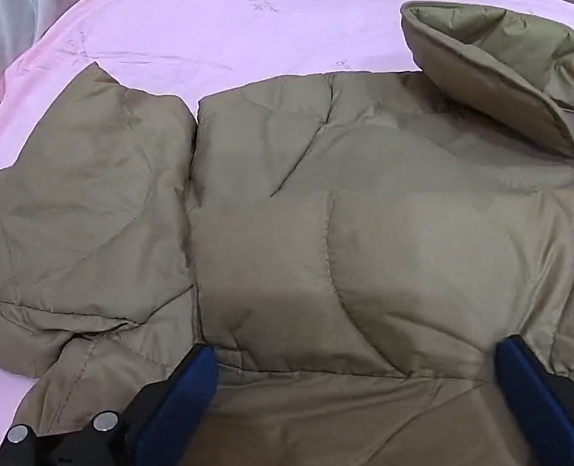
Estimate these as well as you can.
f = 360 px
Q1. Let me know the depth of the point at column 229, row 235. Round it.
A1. Approximately 13 cm.

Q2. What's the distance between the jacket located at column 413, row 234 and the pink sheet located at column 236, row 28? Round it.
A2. Approximately 30 cm.

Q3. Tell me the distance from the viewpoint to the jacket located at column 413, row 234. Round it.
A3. Approximately 11 cm.

